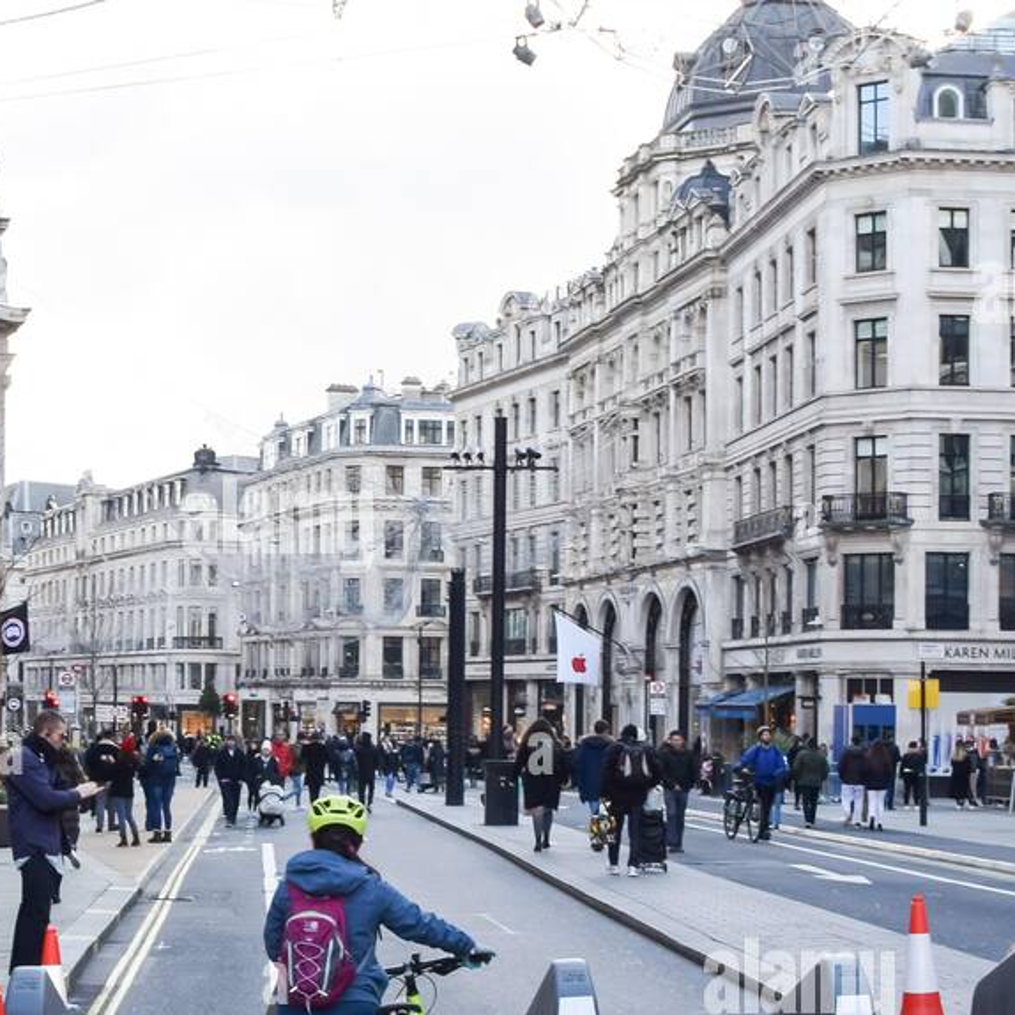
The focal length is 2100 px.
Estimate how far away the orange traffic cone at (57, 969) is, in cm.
1100.0
